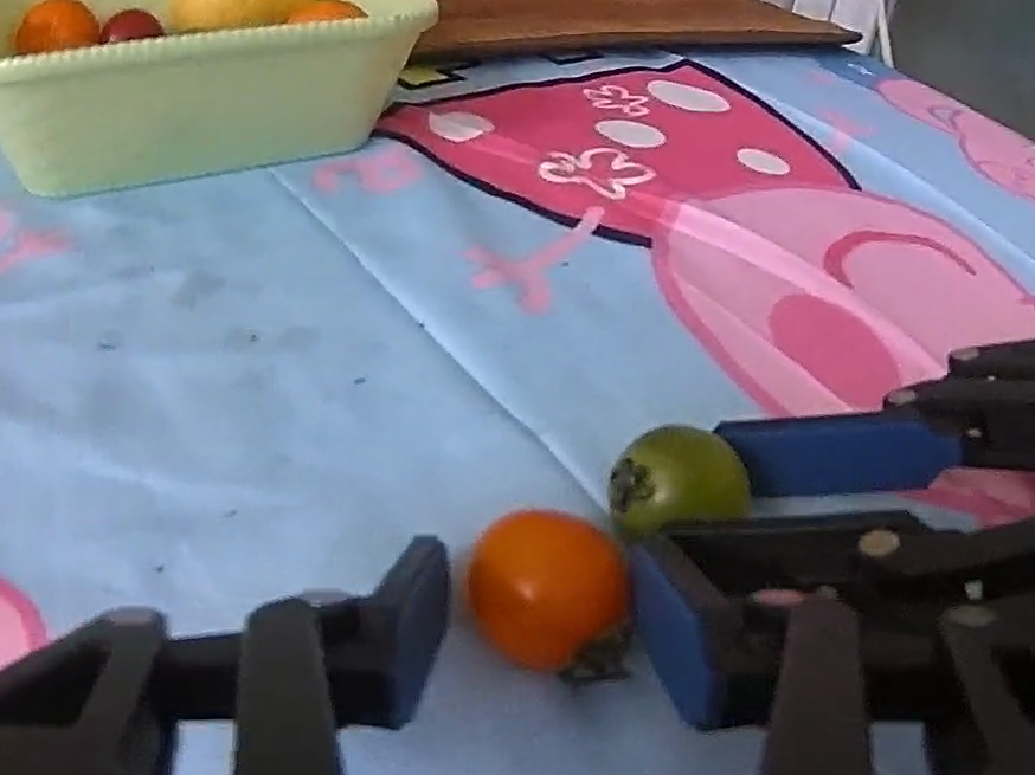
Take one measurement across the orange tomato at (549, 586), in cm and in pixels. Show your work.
Physical size ≈ 2.9 cm
Opposite edges: (537, 672), (560, 511)
Apparent size = √((560 − 537)² + (672 − 511)²) = 163 px
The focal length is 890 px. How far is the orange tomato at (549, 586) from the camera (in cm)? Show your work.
Depth = focal length × physical size / apparent size = 890 × 2.9 / 163 = 15.8 cm
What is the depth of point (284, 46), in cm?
25.5
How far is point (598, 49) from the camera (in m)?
0.444
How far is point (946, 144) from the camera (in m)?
0.432
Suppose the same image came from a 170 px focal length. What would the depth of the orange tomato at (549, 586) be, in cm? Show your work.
Depth = focal length × physical size / apparent size = 170 × 2.9 / 163 = 3.0 cm
